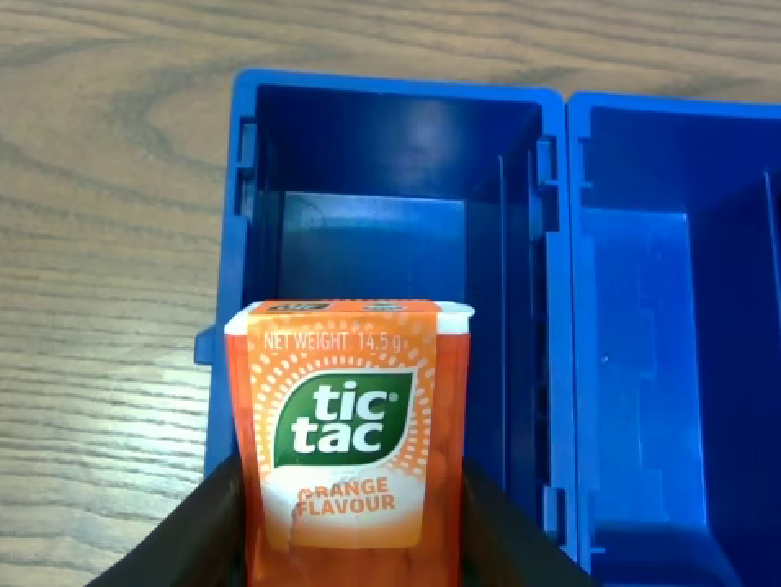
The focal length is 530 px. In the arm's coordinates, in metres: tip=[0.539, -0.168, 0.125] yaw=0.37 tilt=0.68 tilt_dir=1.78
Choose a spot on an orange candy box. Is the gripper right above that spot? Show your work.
Orange candy box: at (353, 391)
Spot straight below the gripper: (342, 490)
Offset right in the picture ~ -0.001 m
Offset up in the picture ~ 0.017 m
Picture right, in the arm's axes = (cos(yaw), sin(yaw)) = (cos(0.37), sin(0.37)) = (0.932, 0.362)
Picture up, in the arm's axes = (-sin(yaw), cos(yaw)) = (-0.362, 0.932)
Move = offset right * picture right + offset up * picture up = -0.001 * (0.932, 0.362) + 0.017 * (-0.362, 0.932) = (-0.007, 0.015) m
Goal = tip + move = (0.539, -0.168) + (-0.007, 0.015) = (0.532, -0.153) m
Distance to move = sqrt((-0.007)**2 + 0.015**2) = 0.017 m
Lined up (within 0.02 m)? 0.017 < 0.02, so yes
